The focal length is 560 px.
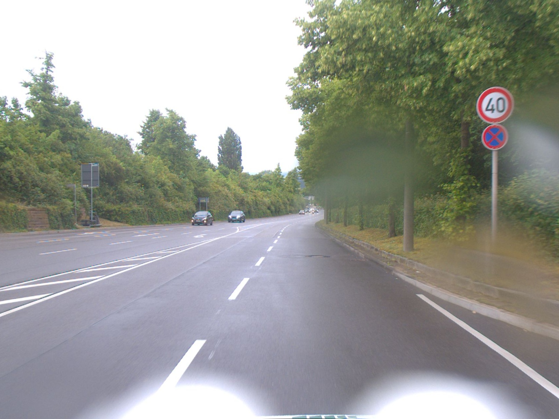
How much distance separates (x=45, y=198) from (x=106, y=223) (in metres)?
9.93

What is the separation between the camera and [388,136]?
21445 mm

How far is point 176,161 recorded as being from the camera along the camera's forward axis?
73.0 m

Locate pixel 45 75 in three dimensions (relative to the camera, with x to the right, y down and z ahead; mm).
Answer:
(-17549, -9620, 43227)

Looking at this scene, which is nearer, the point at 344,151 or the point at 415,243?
the point at 415,243

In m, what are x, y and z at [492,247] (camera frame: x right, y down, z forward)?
(4.87, 0.82, 12.68)

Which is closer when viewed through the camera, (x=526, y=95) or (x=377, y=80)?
(x=526, y=95)

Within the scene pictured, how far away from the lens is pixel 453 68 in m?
11.2

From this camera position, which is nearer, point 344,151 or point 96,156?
point 344,151

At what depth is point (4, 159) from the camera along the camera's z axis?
3364 cm

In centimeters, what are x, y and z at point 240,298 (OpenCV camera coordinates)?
(-66, 145, 974)

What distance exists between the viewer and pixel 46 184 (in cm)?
3602

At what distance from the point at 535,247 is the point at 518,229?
0.72 metres

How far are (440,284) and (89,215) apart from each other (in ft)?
115

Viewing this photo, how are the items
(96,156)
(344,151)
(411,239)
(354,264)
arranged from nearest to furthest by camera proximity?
(354,264) < (411,239) < (344,151) < (96,156)

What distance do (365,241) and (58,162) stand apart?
25.3 meters

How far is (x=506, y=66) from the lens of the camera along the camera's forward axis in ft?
37.3

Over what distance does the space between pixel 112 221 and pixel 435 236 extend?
33.7 m

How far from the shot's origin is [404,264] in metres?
14.4

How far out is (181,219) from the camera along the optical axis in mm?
62339

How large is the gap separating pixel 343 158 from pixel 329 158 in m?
0.82

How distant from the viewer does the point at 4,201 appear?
31.8 m

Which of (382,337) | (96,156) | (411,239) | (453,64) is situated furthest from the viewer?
(96,156)
